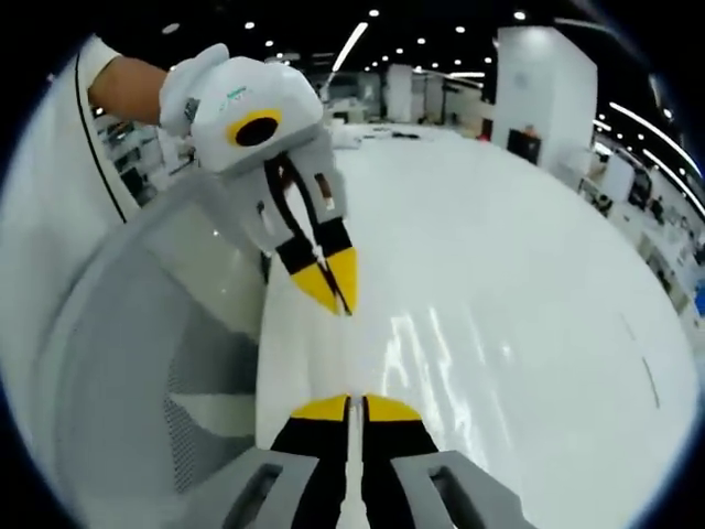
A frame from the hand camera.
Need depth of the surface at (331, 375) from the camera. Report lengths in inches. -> 7.7 in or so.
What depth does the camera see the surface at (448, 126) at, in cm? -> 356.4 cm or so.
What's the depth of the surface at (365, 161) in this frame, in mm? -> Close to 629 mm.
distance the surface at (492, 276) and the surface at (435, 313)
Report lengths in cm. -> Around 11.8 cm.
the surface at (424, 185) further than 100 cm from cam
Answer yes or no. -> No
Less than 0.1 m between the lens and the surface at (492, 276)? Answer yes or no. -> No
